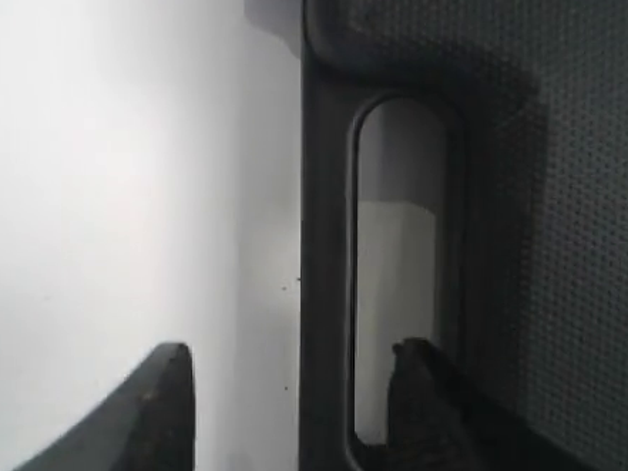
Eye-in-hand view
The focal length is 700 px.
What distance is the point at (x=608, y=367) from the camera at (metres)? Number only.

0.152

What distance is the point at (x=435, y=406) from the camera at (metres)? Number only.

0.094

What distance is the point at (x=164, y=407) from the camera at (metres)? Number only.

0.093

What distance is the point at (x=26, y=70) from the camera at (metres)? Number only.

0.200

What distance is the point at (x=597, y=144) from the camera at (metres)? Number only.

0.146

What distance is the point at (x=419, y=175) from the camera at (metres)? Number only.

0.203

